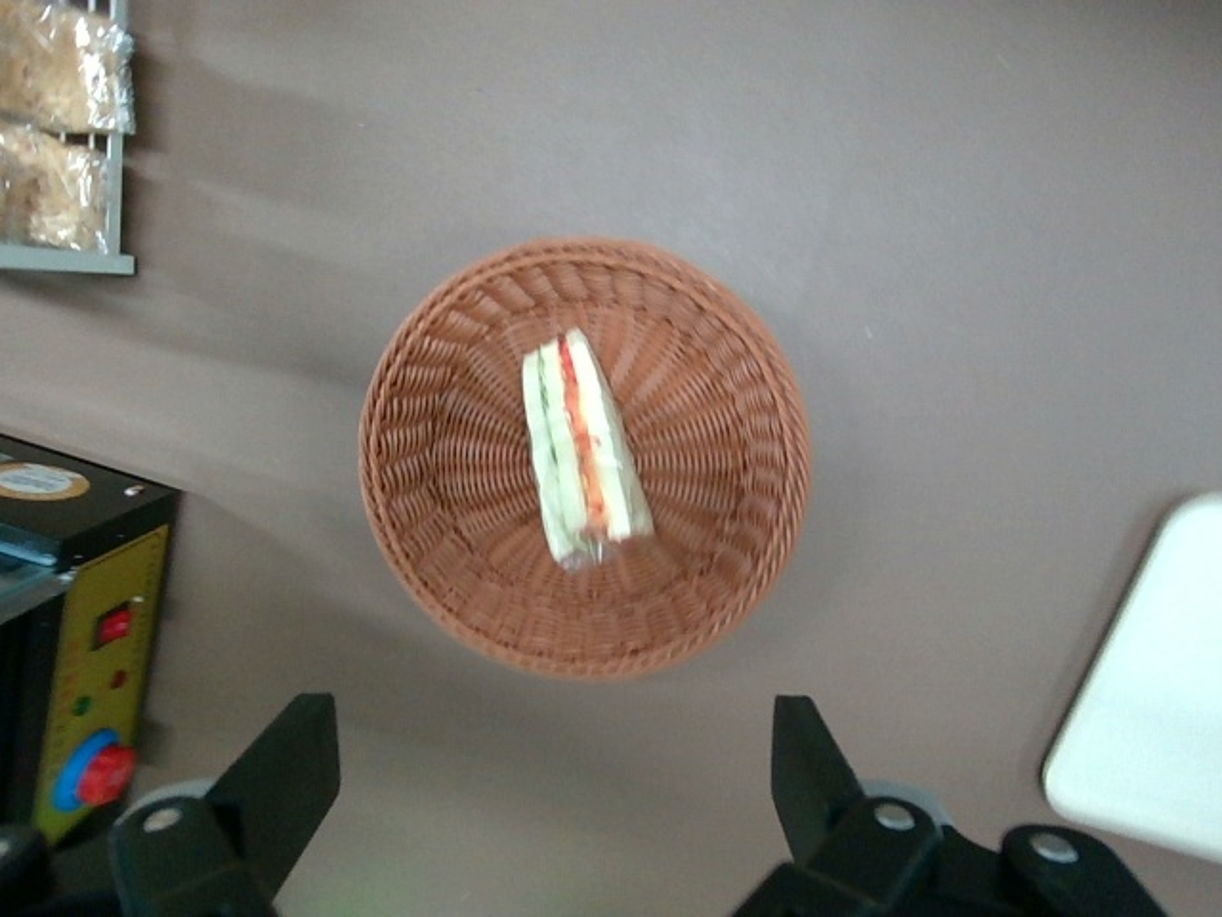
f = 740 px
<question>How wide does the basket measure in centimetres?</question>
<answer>Close to 29.2 centimeters.</answer>
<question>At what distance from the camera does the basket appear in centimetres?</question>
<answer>About 52.8 centimeters.</answer>
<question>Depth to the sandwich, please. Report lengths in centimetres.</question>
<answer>Approximately 43.0 centimeters.</answer>
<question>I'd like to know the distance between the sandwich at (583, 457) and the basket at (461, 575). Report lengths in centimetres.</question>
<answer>I'd say 15.7 centimeters.</answer>
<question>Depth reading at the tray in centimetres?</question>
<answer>Approximately 55.3 centimeters.</answer>
